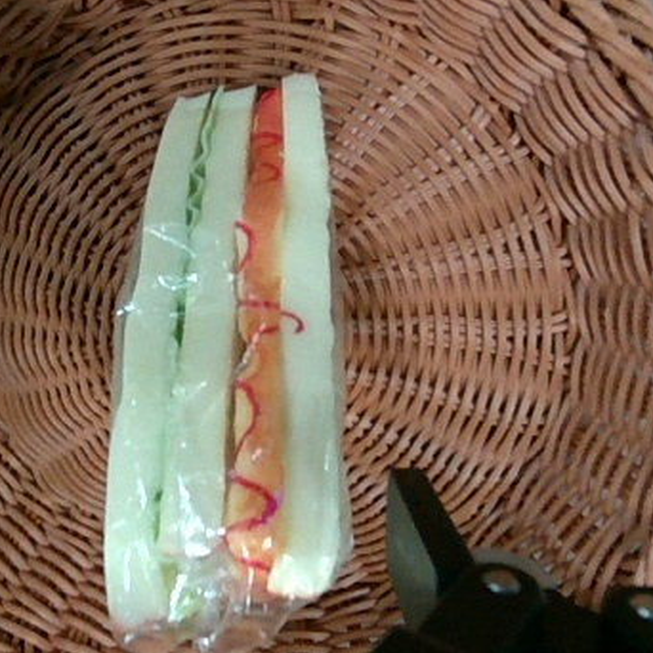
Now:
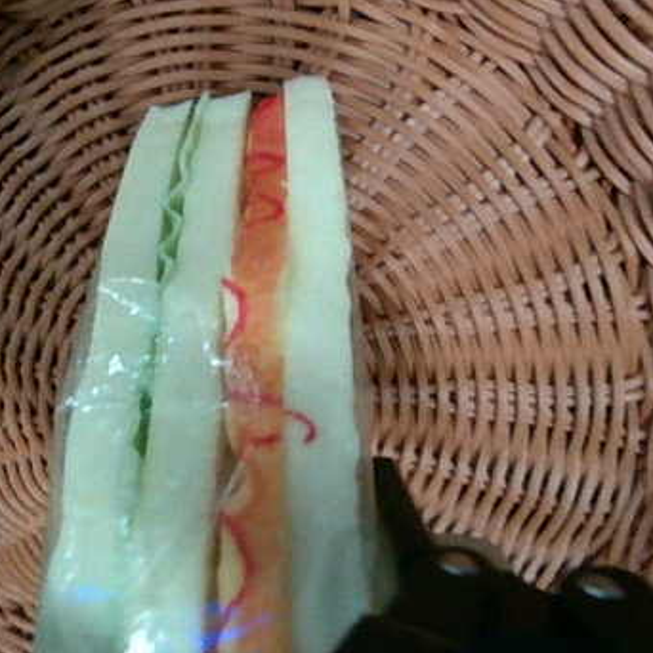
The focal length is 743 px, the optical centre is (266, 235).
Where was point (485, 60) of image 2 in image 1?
[439, 61]
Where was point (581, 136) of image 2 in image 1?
[514, 120]
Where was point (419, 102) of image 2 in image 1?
[387, 94]
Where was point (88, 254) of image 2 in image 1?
[127, 215]
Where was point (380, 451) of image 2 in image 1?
[358, 374]
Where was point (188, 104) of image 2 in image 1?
[207, 95]
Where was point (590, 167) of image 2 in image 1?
[522, 145]
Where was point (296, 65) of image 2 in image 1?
[292, 65]
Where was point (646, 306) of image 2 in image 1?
[567, 256]
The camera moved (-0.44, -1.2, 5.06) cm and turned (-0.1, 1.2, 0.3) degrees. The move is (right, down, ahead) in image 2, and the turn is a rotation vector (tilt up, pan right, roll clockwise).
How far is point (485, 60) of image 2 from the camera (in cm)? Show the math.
Same point in image 1: (439, 61)
Lens distortion: small
With the camera's turn undone = (439, 61) rotated by (0.1, -1.2, -0.3) degrees = (422, 60)
Parallax in x = 422 - 485 = -63 px
Pixels from centre = 422 - 266 = 156 px
Depth = (focal length * move right - pixels from centre * move ahead) / parallax = (743 * (-0.44) - 156 * 5.06) / (-63) = (-326.92 - 789.36) / (-63) = -1116.28 / (-63) = 17.7 cm
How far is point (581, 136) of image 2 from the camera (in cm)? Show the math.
Same point in image 1: (514, 120)
Lens distortion: small
With the camera's turn undone = (514, 120) rotated by (0.1, -1.2, -0.3) degrees = (496, 118)
Parallax in x = 496 - 581 = -85 px
Pixels from centre = 496 - 266 = 230 px
Depth = (focal length * move right - pixels from centre * move ahead) / parallax = (743 * (-0.44) - 230 * 5.06) / (-85) = (-326.92 - 1163.8) / (-85) = -1490.72 / (-85) = 17.5 cm
